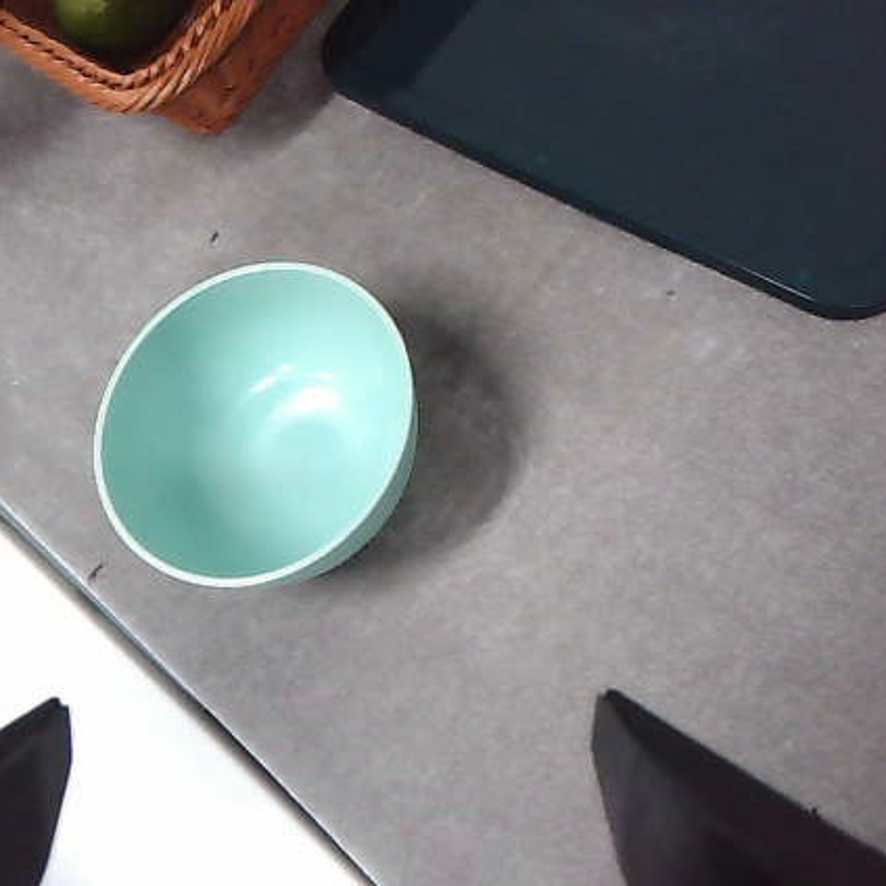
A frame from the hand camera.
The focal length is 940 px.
Query: How far is the pale teal bowl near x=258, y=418 from where the fingertips are?
A: 26.9 centimeters
B: 57.3 centimeters
Result: A
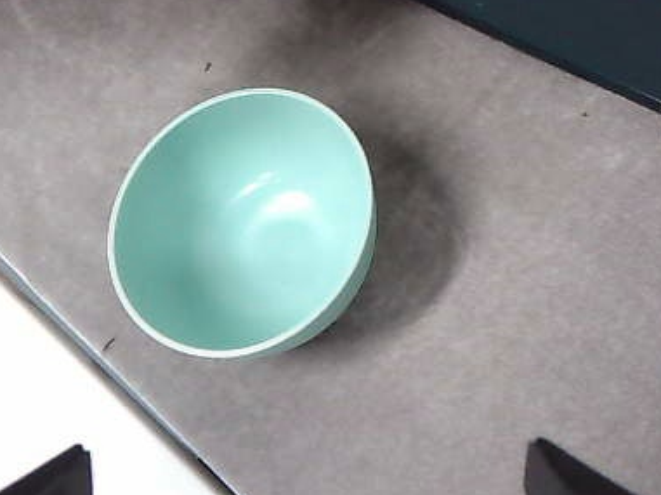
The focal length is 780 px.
Query: How far is the pale teal bowl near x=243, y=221 from where the fingertips are?
A: 14.6 centimeters
B: 26.9 centimeters
Result: B
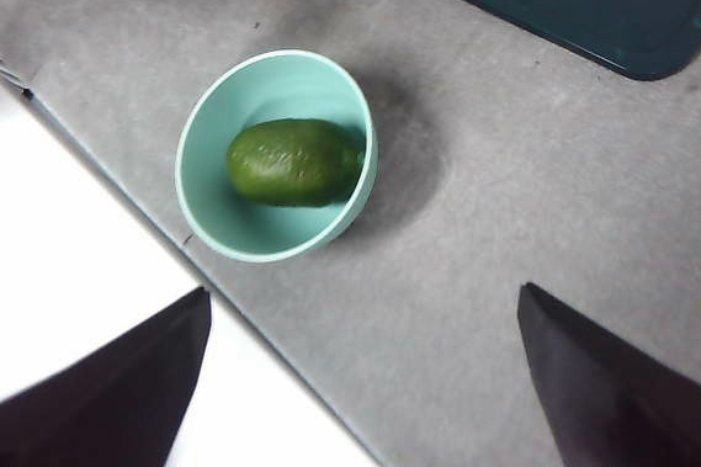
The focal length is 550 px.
Query: How far is the dull green avocado from where the fingertips are?
A: 18.8 centimeters
B: 11.5 centimeters
Result: A
